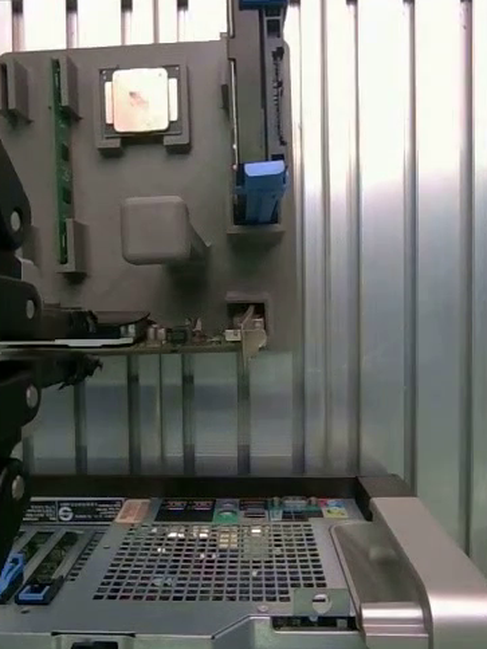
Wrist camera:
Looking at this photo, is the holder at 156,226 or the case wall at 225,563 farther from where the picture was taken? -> The more distant is the case wall.
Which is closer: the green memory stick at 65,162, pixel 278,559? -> Pixel 278,559 is in front.
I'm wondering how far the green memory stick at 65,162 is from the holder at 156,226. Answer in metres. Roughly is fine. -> That's roughly 0.16 meters.
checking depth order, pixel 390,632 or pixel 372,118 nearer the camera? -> Pixel 390,632 is nearer.
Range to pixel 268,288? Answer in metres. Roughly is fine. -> About 0.37 meters from the camera.
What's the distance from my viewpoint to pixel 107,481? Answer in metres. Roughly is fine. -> Its depth is about 0.37 meters.
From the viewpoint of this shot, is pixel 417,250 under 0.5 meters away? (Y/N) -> Y
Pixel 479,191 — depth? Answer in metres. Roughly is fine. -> I'd say 0.37 meters.
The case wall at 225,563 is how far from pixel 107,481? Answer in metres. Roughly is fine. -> My estimate is 0.13 meters.
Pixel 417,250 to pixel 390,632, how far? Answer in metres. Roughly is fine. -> My estimate is 0.25 meters.
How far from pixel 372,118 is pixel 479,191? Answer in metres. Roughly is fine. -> roughly 0.09 meters
